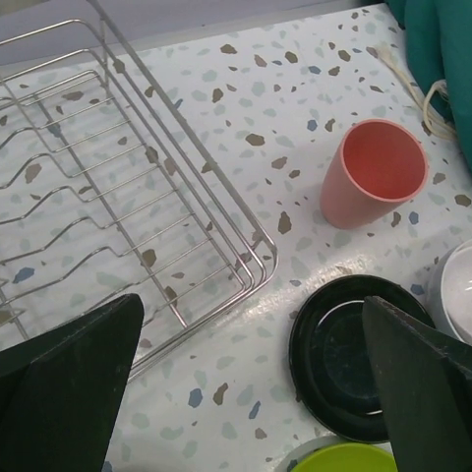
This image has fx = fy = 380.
[request] If the gripper moves to the left, does it get farther from the salmon-pink cup?
A) Yes B) No
[reply] A) Yes
[request] Vertically in the frame, which direction is the salmon-pink cup from the black plate @ <328, 358>: down or up?
A) down B) up
[reply] B) up
[request] gripper goes 0.04 m forward, fingertips short of the black plate @ <328, 358>?
A) No B) Yes
[reply] B) Yes
[request] Is it true that advancing the gripper 0.3 m would make its fingertips undershoot the salmon-pink cup?
A) No B) Yes
[reply] A) No
[request] Which sideways direction, as seen in the image, moves the gripper away from the black plate @ <328, 358>?
A) right B) left
[reply] B) left
